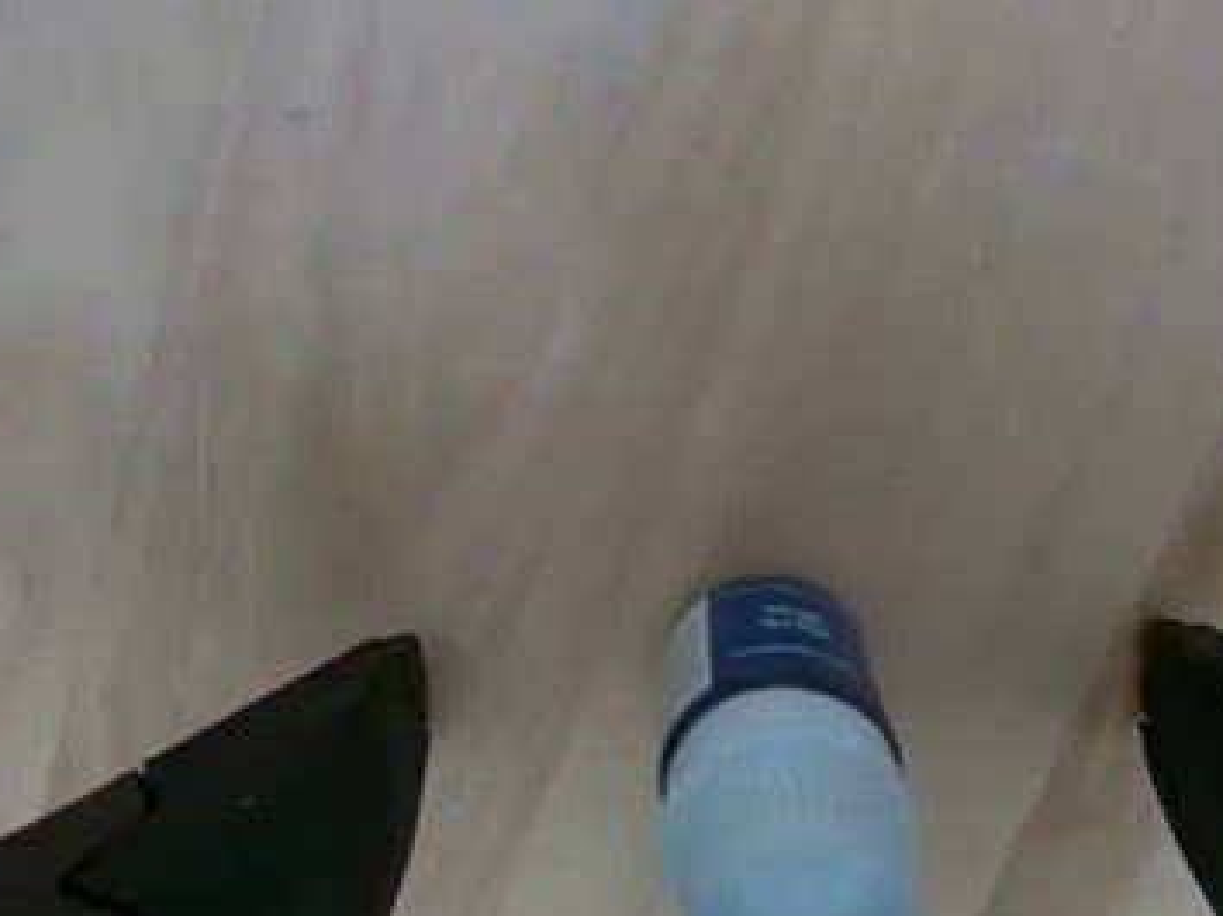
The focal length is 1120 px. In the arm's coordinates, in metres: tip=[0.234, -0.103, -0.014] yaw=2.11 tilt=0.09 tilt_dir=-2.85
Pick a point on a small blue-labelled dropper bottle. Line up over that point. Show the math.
Small blue-labelled dropper bottle: at (775, 800)
Where the gripper would land: (776, 655)
Gap right in the picture ~ -0.004 m
Gap up in the picture ~ 0.003 m
Picture right, in the arm's axes = (cos(yaw), sin(yaw)) = (cos(2.11), sin(2.11)) = (-0.513, 0.858)
Picture up, in the arm's axes = (-sin(yaw), cos(yaw)) = (-0.858, -0.513)
Move = gap right * picture right + gap up * picture up = -0.004 * (-0.513, 0.858) + 0.003 * (-0.858, -0.513) = (-0.001, -0.005) m
Target = tip + move = (0.234, -0.103) + (-0.001, -0.005) = (0.233, -0.108) m
Distance to move = sqrt((-0.001)**2 + (-0.005)**2) = 0.005 m
Lined up to begin with (within 0.02 m)? 0.005 < 0.02, so yes
